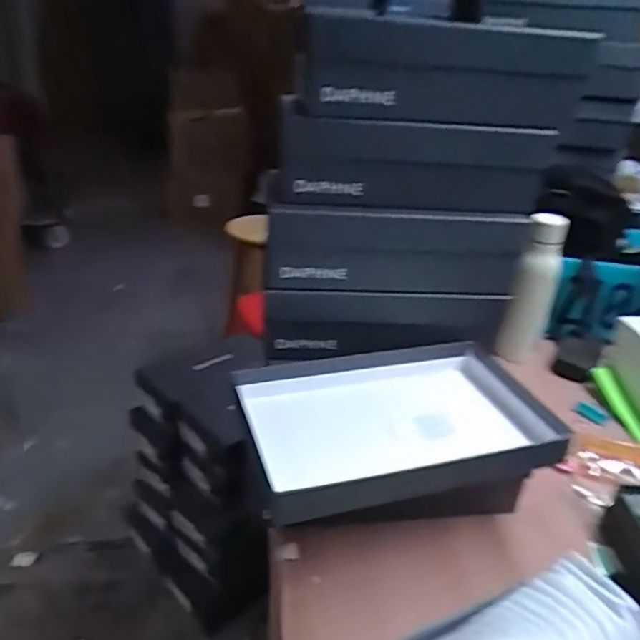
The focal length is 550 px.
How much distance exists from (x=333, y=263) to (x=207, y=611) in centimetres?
87.2

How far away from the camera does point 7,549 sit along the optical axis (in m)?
1.298

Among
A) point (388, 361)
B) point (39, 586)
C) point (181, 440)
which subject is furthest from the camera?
point (39, 586)

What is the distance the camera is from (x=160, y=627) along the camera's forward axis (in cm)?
113.8

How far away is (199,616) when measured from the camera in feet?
3.743

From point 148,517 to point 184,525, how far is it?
19.2 centimetres

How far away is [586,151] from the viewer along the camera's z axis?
112.9cm

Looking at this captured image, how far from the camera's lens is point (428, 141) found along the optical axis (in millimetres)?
617

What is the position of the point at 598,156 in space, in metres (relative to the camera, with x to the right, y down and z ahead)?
(0.579, -0.340, 1.152)

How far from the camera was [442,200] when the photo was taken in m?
0.700

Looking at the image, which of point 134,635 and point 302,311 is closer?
point 302,311

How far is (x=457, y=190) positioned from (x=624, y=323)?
1.160 feet

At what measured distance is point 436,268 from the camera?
65.5 centimetres

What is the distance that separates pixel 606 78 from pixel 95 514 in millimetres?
1408

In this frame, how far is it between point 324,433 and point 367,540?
129mm

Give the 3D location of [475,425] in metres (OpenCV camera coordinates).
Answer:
(0.190, 0.129, 0.677)

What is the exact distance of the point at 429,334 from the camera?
0.686 meters

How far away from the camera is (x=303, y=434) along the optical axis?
653 mm

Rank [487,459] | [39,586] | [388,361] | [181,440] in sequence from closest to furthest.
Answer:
[487,459], [388,361], [181,440], [39,586]

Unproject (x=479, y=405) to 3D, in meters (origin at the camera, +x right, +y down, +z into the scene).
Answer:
(0.196, 0.105, 0.681)

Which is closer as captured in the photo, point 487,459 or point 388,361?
point 487,459

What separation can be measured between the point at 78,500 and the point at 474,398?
1.101 meters

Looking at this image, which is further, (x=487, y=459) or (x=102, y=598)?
(x=102, y=598)
